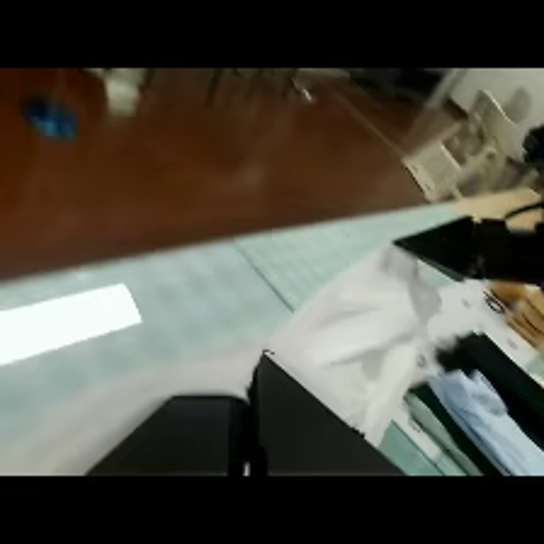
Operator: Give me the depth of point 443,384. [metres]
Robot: It's about 1.089m away.
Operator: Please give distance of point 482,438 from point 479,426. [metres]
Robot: They're about 0.021m apart.
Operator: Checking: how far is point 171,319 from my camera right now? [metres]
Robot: 0.935m, roughly.
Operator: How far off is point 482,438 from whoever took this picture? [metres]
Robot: That's 1.015m.
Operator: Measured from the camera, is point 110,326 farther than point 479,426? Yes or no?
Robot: No.
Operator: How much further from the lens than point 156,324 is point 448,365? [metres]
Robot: I'd say 0.316m.
